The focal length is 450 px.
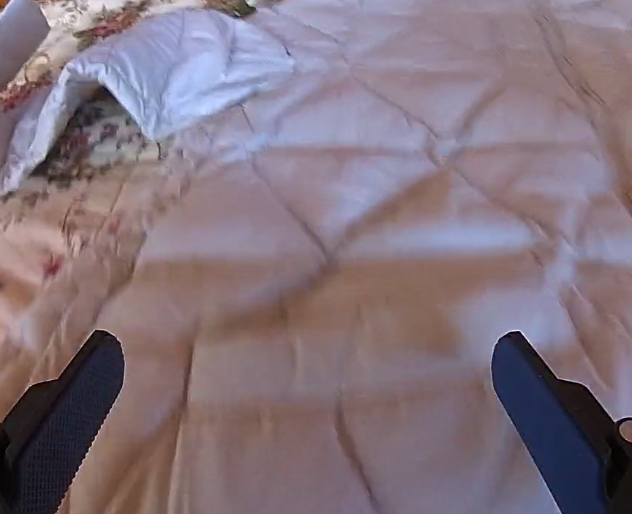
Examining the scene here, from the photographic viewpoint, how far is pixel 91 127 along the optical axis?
0.998 ft

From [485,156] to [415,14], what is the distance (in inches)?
6.43

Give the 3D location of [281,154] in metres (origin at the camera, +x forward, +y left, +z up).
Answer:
(0.213, 0.016, 0.049)

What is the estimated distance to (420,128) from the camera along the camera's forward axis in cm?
20.1

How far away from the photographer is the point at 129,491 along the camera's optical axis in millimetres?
111

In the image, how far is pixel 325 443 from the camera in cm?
11.6

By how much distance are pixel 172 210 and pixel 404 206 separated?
10.2cm

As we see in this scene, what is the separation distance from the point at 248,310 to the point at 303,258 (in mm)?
29

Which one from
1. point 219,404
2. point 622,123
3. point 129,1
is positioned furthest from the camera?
point 129,1

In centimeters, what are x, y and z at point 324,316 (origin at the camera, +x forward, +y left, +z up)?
(14.6, -0.3, -1.9)

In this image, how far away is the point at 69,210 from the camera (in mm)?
249

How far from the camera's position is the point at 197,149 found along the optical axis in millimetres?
232

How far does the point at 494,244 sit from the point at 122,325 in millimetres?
137

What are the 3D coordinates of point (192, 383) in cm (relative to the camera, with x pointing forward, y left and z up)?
(13.5, 3.8, -4.0)

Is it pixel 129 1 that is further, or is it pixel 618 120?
pixel 129 1

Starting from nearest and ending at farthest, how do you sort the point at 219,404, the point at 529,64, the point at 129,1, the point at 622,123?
the point at 219,404 < the point at 622,123 < the point at 529,64 < the point at 129,1

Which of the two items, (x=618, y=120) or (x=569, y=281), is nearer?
(x=569, y=281)

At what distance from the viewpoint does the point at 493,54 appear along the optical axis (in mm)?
242

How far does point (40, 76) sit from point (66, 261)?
28.2 cm

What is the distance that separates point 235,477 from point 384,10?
31.4cm

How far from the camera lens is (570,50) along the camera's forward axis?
0.244 meters

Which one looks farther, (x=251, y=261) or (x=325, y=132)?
(x=325, y=132)

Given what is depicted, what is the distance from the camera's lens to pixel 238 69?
0.895 feet
